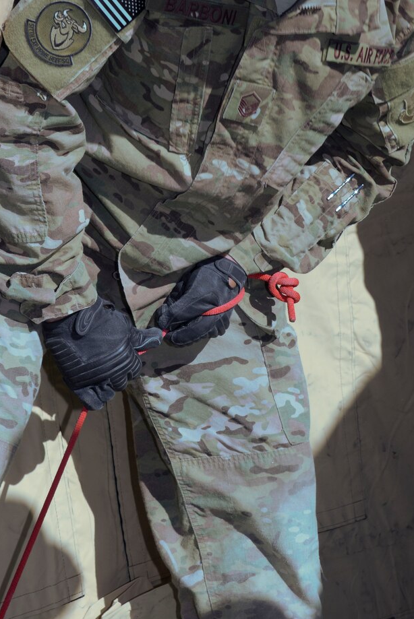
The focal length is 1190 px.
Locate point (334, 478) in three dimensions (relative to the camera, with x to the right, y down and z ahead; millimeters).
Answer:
(249, 331, 2366)

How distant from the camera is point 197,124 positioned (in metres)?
1.61

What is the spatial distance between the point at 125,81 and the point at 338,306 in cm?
81

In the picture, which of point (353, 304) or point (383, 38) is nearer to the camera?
point (383, 38)

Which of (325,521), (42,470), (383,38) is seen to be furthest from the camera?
(325,521)

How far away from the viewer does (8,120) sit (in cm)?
148

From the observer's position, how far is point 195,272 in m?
1.72

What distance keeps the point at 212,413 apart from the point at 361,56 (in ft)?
1.93

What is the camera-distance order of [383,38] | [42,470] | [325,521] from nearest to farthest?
[383,38] < [42,470] < [325,521]

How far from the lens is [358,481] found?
241 cm

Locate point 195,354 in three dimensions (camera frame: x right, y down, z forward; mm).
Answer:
(-17, 68, 1800)

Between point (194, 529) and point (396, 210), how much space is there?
78 centimetres

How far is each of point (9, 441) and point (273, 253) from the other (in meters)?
0.49

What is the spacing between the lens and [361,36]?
1.56 meters

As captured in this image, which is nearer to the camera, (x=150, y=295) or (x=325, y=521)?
(x=150, y=295)

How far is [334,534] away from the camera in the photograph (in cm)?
240

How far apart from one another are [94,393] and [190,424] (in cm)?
20

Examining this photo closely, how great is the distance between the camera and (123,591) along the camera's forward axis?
2.12 m

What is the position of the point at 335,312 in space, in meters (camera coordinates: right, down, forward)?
(0.24, 0.00, 2.28)

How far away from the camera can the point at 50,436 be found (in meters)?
1.95

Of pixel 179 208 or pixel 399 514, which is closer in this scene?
pixel 179 208

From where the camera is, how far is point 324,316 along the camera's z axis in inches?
89.1

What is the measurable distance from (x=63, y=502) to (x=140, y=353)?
1.29 ft
